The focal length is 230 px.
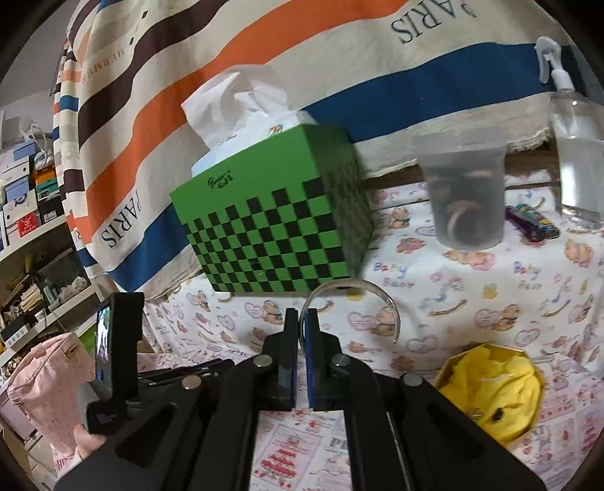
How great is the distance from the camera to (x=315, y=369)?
3.04 inches

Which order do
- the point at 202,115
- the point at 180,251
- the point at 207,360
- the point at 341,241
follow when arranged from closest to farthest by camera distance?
1. the point at 341,241
2. the point at 202,115
3. the point at 180,251
4. the point at 207,360

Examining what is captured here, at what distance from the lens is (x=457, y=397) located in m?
0.147

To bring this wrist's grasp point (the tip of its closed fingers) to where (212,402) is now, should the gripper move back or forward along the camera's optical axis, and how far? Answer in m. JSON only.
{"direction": "back", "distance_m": 0.067}

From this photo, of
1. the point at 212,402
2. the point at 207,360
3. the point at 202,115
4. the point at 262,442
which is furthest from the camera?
the point at 207,360

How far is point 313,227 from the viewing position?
0.170 meters

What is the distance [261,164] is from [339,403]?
15.7cm

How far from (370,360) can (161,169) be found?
0.363m

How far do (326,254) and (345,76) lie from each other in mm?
197

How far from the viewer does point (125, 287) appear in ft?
1.194

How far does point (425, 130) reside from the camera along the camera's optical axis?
0.201 metres

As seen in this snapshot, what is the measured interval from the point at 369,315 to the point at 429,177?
0.461ft

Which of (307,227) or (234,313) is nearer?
(307,227)

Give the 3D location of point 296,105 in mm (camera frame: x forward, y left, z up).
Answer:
(234, 5, 177)

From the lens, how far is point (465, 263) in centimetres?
15.5

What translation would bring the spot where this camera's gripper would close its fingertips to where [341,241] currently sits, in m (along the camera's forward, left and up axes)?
(0.039, -0.029, 0.046)

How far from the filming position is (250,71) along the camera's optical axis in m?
0.184

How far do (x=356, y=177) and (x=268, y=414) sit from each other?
29.1 cm

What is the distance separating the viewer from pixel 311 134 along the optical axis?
14.6 cm

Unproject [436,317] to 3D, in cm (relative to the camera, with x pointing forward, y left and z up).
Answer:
(18.5, -12.8, -5.9)

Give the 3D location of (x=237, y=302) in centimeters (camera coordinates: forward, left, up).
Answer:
(28.8, 8.1, -6.2)

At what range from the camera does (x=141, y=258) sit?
327 millimetres

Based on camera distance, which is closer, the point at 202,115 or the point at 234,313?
the point at 202,115

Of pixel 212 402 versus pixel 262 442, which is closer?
pixel 212 402

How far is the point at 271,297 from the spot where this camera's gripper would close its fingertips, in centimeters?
13.3

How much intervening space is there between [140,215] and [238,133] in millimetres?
210

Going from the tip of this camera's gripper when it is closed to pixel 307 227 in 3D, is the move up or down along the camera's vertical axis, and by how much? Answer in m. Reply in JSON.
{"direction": "up", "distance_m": 0.057}
